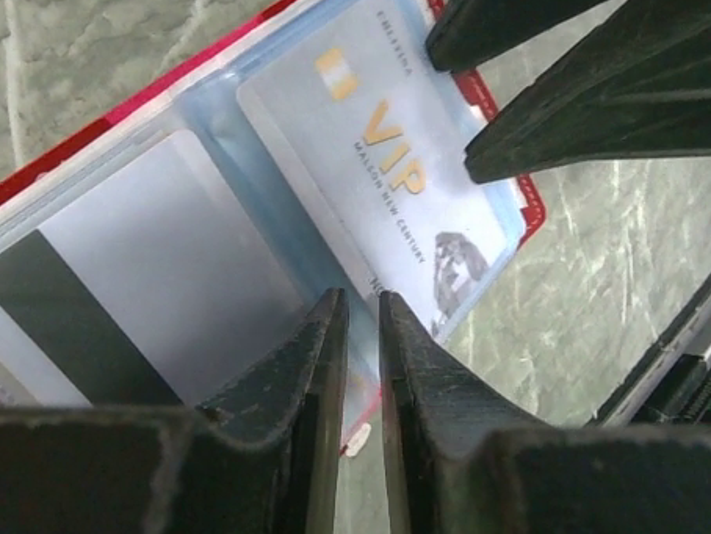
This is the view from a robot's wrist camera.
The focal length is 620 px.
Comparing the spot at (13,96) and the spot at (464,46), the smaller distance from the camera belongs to the spot at (13,96).
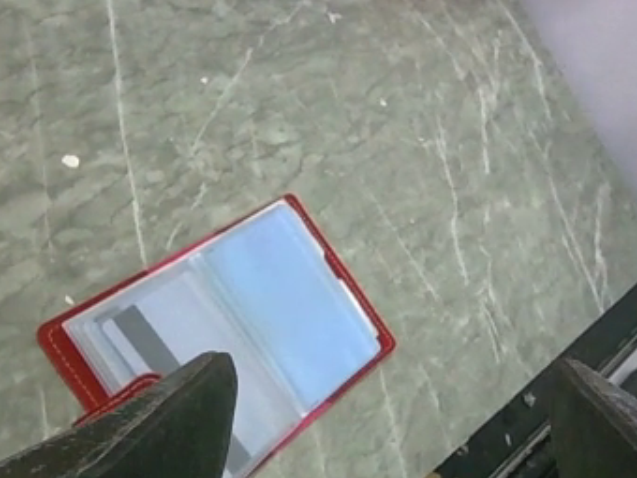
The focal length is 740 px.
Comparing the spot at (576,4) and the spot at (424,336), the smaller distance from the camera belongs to the spot at (424,336).
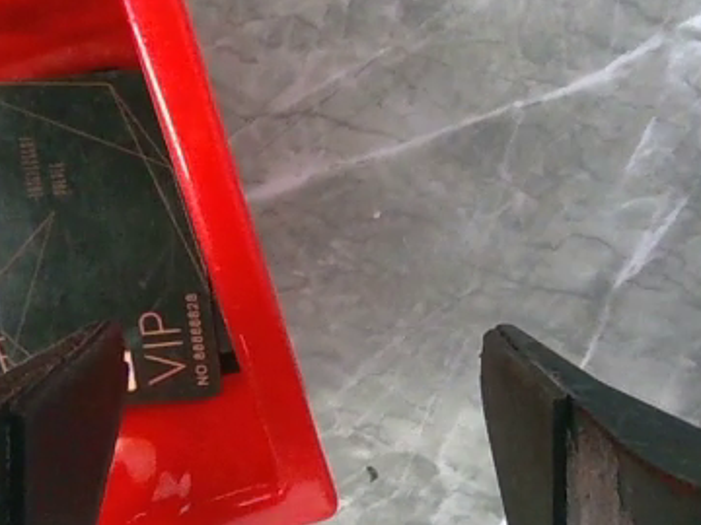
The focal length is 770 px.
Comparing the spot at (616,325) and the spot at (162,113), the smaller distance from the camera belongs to the spot at (162,113).
